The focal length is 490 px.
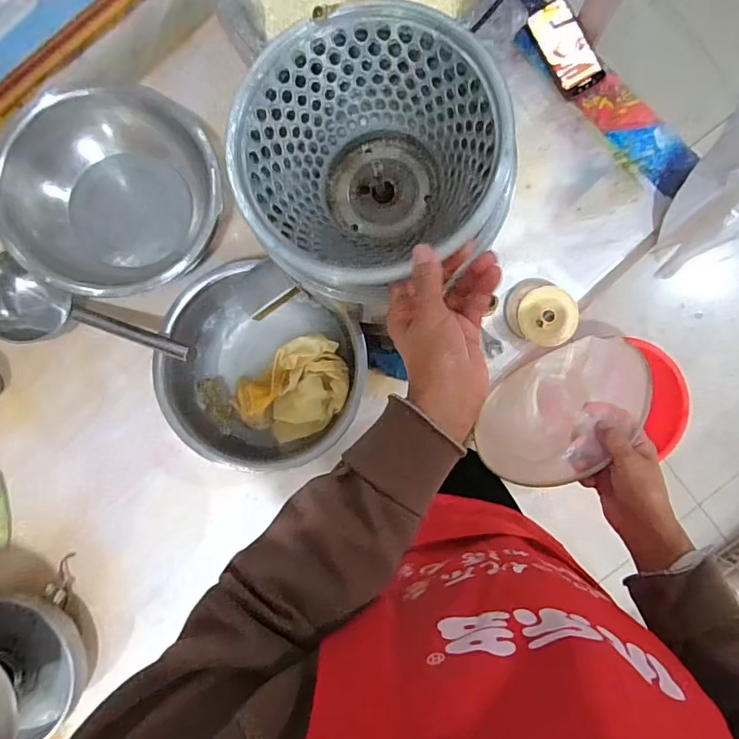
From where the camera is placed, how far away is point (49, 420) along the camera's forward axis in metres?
0.89

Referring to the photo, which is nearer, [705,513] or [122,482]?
[122,482]

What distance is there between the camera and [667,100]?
1.32 meters

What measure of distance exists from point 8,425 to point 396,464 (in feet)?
2.76

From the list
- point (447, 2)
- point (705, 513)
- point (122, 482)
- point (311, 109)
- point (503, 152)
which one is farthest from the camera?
point (705, 513)

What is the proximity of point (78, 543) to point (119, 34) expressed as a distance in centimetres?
84.6

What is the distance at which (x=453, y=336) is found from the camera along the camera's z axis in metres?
0.34

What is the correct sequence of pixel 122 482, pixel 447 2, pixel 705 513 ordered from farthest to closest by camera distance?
pixel 705 513 > pixel 122 482 > pixel 447 2

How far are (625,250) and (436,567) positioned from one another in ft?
2.23

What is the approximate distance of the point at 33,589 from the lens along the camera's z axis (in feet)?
2.76

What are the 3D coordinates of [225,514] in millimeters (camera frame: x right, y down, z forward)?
(-249, 255, 875)

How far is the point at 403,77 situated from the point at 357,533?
386 millimetres

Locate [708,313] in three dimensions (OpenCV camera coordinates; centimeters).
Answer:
(92.3, -15.0, 127.2)

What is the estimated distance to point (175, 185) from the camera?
84.4cm

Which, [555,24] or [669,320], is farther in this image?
[669,320]

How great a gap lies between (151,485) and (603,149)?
0.97 metres

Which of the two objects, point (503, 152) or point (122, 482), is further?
point (122, 482)

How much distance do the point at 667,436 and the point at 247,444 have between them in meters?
0.91

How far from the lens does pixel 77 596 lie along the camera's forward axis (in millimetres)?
850

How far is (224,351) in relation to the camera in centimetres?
86.1

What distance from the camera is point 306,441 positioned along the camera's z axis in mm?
838

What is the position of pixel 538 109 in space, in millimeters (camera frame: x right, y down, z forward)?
(292, -445, 837)

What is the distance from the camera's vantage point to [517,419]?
0.56m
